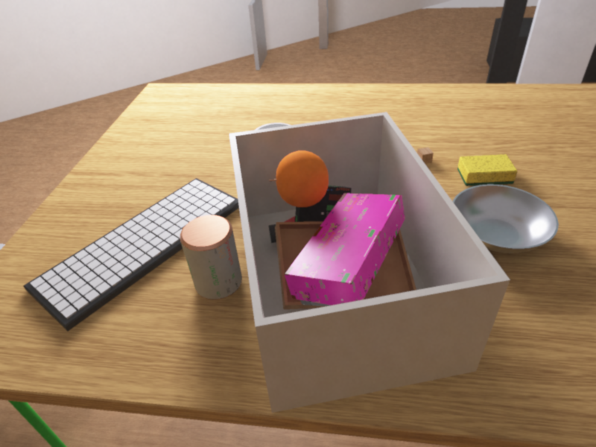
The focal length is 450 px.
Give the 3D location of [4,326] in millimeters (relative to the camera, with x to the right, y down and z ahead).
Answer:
(-432, 152, 661)

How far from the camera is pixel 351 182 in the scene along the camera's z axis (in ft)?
2.657

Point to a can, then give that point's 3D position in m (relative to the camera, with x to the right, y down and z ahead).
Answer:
[211,256], at (-0.118, 0.045, 0.617)

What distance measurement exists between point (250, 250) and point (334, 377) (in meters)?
0.173

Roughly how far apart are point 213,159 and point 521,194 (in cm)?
61.0

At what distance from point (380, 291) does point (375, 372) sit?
0.398 ft

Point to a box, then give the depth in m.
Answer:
(346, 249), 0.534 m

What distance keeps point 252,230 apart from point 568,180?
0.603 meters

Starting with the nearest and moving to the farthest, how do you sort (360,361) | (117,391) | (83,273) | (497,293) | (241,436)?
(497,293) → (360,361) → (117,391) → (83,273) → (241,436)

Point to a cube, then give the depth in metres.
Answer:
(425, 155), 0.907 metres

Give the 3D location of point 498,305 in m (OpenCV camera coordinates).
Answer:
(0.214, 0.087, 0.480)

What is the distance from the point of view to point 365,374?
0.522 m

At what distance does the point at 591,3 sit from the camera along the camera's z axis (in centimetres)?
223.9

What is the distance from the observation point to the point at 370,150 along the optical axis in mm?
774

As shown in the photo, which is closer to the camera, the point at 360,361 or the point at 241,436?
the point at 360,361

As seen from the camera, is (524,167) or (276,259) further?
(524,167)

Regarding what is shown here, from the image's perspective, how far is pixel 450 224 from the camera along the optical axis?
0.552m

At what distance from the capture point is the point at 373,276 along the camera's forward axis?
536mm

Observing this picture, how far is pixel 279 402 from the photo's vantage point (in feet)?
1.732

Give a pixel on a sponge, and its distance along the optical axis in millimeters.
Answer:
(486,170), 840 millimeters

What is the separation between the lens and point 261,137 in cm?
72.0
